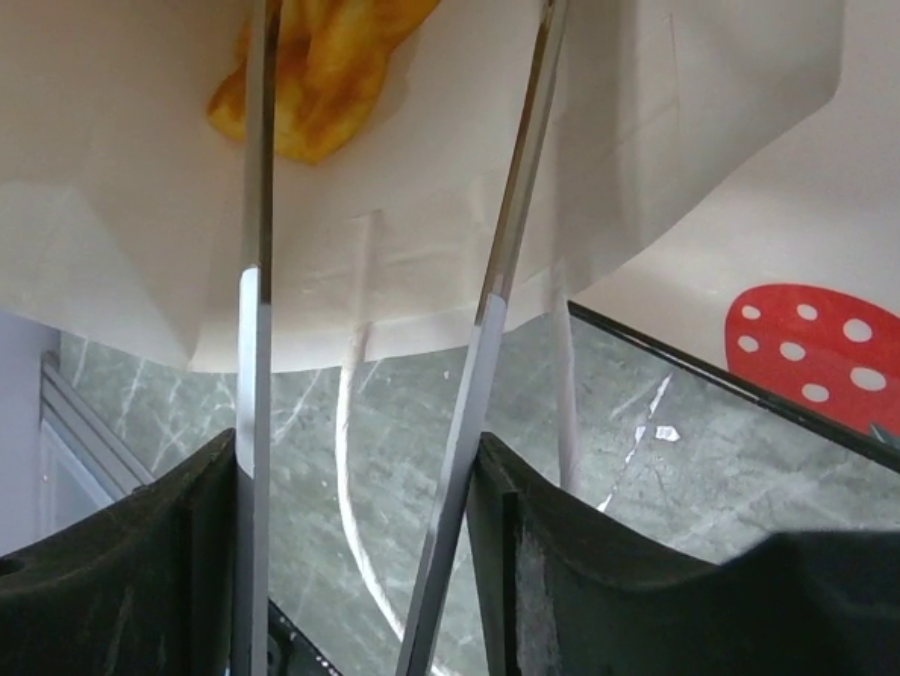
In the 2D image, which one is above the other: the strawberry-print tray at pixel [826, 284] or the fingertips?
The strawberry-print tray at pixel [826, 284]
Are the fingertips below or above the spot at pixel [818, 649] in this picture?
Above
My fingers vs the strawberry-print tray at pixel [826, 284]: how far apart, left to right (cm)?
14.6 centimetres to the right
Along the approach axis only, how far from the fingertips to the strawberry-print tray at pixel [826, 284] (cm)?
Approx. 7.2 centimetres
